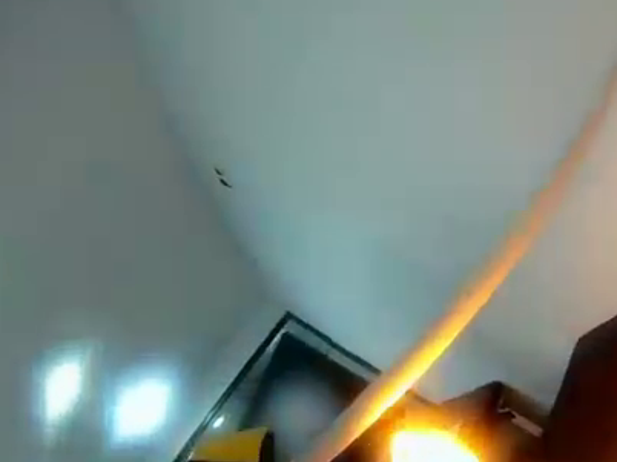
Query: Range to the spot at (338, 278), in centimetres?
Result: The spot at (338, 278) sits about 165.2 cm away.
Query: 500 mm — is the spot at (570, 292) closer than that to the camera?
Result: No
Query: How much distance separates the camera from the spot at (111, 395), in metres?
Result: 1.611 m.
